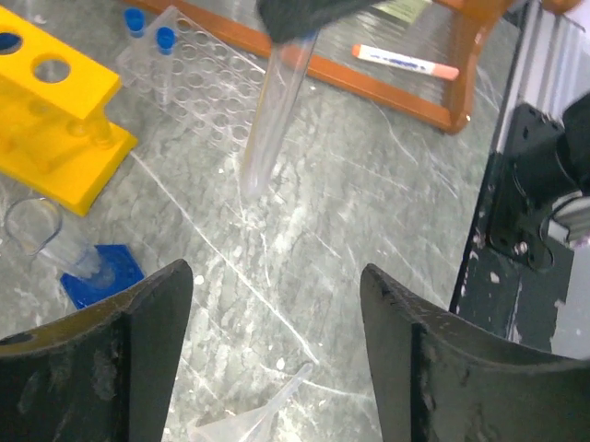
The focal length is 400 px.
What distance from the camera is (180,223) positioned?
32.9 centimetres

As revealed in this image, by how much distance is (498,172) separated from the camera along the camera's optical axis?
0.443m

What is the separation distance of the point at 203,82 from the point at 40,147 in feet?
0.483

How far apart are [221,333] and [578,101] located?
37.2 centimetres

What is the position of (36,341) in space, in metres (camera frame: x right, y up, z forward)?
(-0.049, -0.023, 0.074)

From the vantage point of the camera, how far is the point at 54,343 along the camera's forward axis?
0.073 meters

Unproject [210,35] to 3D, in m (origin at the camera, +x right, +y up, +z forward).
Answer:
(-0.078, 0.172, 0.367)

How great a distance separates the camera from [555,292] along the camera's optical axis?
41.8cm

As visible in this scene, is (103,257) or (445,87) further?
(445,87)

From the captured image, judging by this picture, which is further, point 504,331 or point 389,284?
point 504,331

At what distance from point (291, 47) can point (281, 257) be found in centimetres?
23.9

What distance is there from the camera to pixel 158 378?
11.1 centimetres

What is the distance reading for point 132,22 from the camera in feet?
0.892

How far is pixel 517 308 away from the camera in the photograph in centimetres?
39.9

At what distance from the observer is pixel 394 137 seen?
41.7cm

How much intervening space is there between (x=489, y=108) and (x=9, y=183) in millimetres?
491

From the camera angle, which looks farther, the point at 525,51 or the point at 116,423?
the point at 525,51

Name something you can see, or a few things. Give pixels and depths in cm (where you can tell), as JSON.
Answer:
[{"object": "clear plastic funnel", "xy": [257, 419]}, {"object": "small blue-based cylinder", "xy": [77, 262], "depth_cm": 19.4}, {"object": "yellow tube rack", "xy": [4, 101], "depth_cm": 30.1}]
